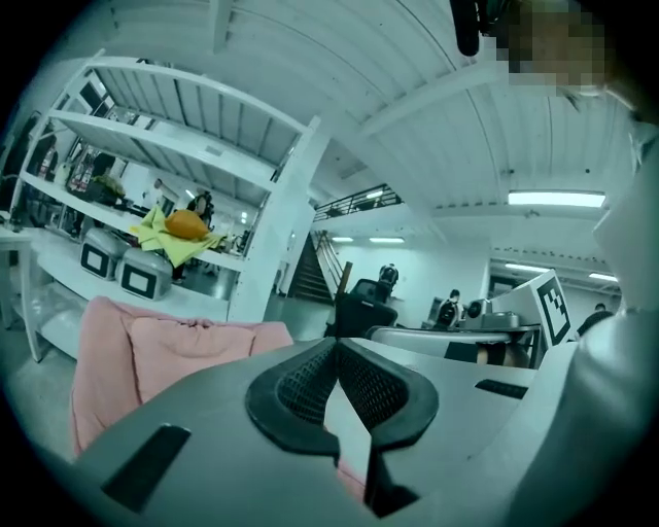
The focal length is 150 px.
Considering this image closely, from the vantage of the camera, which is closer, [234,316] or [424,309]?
[234,316]

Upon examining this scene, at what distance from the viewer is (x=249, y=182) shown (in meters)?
0.661

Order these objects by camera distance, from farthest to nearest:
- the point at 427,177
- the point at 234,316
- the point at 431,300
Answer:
the point at 431,300 → the point at 427,177 → the point at 234,316

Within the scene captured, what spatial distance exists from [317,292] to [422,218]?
2.997 metres

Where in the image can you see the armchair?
[154,351]

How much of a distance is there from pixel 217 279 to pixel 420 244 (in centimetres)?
479.1

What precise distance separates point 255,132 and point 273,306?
247.7 cm

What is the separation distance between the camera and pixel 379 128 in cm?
133.0

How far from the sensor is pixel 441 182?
1.898 m

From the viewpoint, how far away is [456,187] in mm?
1838

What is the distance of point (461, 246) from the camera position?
9.733 ft

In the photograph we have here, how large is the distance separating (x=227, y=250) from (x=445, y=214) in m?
3.113

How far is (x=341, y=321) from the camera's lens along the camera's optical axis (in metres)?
1.298

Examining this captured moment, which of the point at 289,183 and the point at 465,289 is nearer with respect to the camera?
the point at 289,183

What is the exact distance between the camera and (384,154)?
5.807ft

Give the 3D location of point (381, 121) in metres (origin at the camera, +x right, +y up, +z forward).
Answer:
(0.482, 1.448, 1.239)

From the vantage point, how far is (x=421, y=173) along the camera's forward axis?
6.265ft

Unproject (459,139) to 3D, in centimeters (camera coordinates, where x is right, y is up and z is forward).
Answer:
(134.7, 132.9, 113.1)
